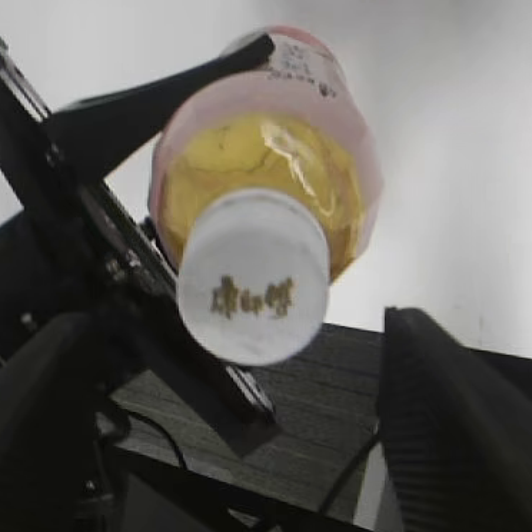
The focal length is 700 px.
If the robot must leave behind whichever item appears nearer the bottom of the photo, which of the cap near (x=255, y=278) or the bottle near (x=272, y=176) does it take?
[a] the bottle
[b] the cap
a
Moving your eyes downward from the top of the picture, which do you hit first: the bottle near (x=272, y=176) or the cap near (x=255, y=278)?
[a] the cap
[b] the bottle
b
